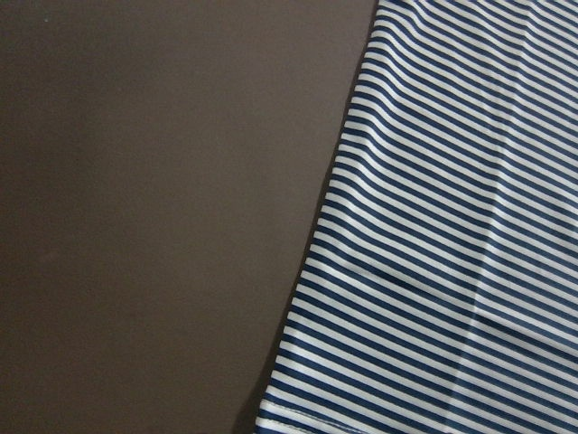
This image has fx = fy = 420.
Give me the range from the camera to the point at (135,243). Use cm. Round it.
18 cm

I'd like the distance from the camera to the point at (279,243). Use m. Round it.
0.20 m

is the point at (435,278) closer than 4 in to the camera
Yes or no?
no

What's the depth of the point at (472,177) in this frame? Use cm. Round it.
22 cm

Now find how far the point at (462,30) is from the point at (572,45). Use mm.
72 mm

